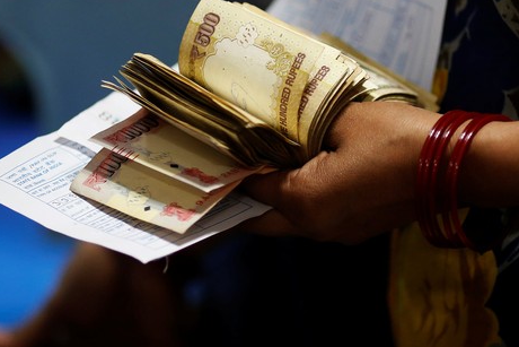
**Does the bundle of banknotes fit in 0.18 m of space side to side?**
Yes

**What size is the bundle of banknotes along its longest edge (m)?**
0.158 m

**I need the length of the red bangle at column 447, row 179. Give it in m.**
0.064 m

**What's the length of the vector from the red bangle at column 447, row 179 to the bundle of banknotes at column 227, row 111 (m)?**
0.114 m

